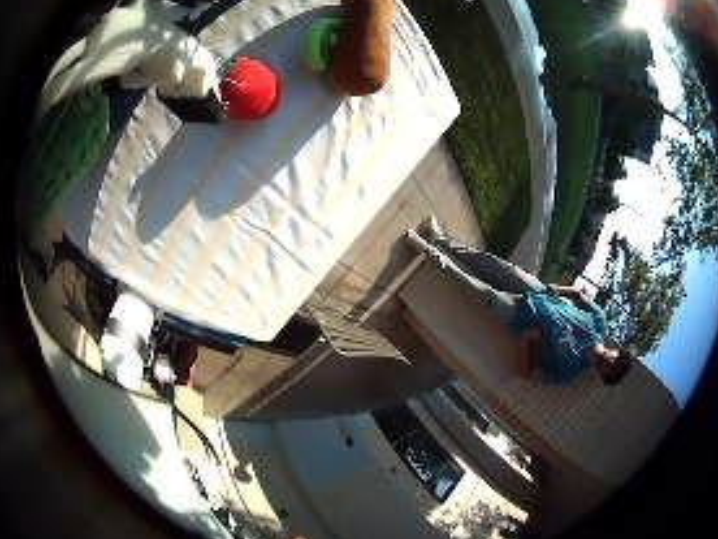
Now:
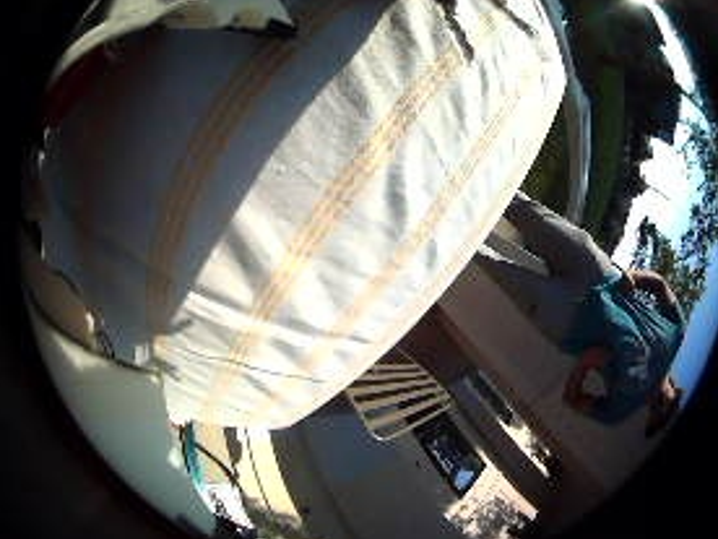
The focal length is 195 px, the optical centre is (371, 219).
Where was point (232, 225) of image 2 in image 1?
[289, 162]
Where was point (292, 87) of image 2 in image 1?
[313, 126]
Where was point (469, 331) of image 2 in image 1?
[429, 326]
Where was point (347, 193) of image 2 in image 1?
[325, 159]
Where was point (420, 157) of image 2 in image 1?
[350, 150]
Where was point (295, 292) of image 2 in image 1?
[302, 193]
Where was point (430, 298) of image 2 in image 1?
[361, 220]
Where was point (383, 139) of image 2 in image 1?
[338, 143]
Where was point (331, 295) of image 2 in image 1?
[315, 199]
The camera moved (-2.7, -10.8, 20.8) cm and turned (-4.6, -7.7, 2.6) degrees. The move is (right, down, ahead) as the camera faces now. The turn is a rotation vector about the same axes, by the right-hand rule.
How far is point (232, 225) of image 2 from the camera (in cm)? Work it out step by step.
In image 1: (289, 162)
Lens distortion: too large to triangulate
Depth ≈ 8.0 cm
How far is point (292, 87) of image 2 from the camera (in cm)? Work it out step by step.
In image 1: (313, 126)
Lens distortion: too large to triangulate
Depth ≈ 6.8 cm
